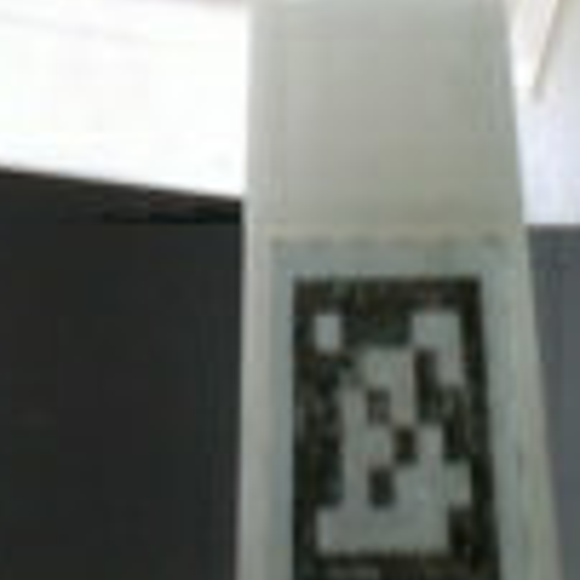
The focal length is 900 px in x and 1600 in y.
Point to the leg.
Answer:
[410,117]

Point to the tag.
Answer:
(393,433)

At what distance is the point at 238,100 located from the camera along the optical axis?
6.30 inches

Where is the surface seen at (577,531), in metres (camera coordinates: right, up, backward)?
(0.092, -0.044, -0.287)

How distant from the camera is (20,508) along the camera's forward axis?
26.8cm

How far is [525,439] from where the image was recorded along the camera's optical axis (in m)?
0.08

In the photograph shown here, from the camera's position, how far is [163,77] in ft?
0.52

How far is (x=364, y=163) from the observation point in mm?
85

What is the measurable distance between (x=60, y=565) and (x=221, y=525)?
5.0cm

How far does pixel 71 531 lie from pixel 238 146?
135 mm

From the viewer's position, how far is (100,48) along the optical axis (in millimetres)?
156

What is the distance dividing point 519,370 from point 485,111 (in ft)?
0.05

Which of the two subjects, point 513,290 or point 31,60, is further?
point 31,60

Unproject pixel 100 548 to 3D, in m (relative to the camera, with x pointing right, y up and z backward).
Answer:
(-0.057, -0.044, -0.280)

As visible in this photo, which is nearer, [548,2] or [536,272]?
[548,2]

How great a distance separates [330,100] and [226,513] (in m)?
0.19

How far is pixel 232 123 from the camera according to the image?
0.530 feet

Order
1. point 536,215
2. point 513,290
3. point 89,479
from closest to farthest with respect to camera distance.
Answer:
point 513,290, point 536,215, point 89,479

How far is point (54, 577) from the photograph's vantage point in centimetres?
28.5
